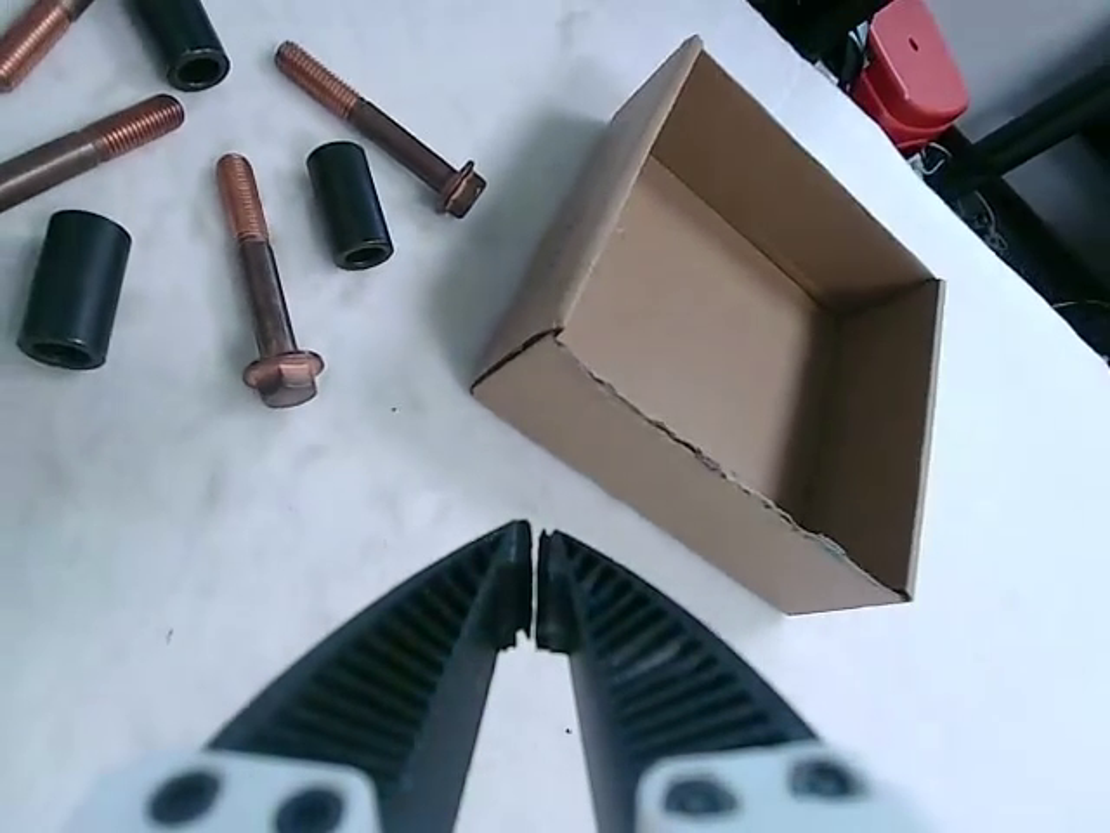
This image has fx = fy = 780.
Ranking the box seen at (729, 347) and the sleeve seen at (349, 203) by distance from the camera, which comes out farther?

the box

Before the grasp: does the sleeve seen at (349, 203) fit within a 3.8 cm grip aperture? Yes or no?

yes

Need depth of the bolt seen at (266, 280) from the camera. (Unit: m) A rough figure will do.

approx. 0.21 m

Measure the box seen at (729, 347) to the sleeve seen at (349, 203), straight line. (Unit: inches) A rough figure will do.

approx. 6 in

